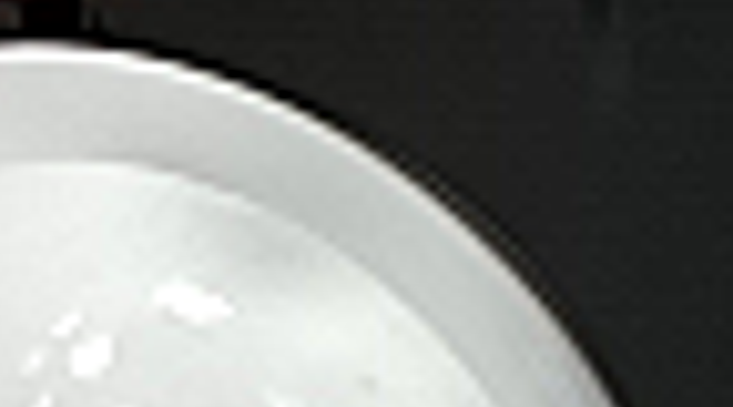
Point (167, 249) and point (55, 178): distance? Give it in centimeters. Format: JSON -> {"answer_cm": 2.3}
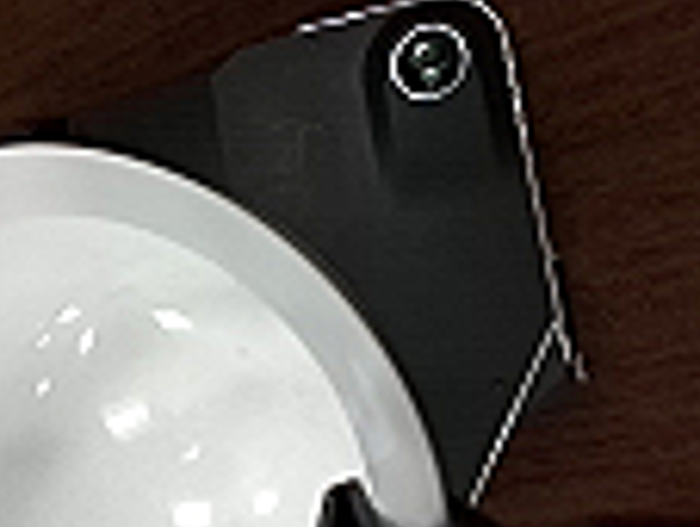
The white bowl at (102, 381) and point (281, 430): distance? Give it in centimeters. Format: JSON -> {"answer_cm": 5.5}
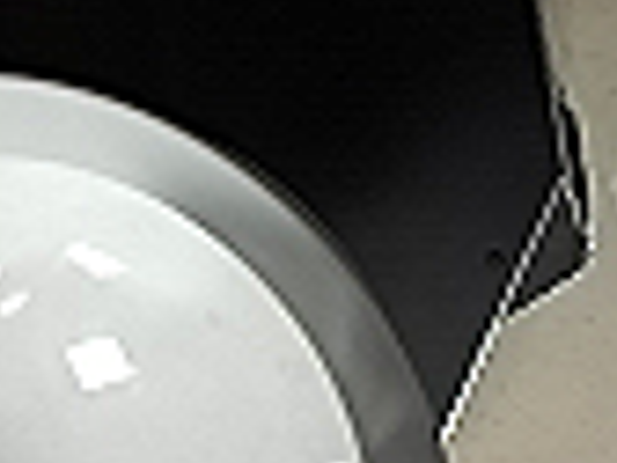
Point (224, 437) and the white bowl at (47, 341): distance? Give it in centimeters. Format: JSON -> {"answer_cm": 5.3}
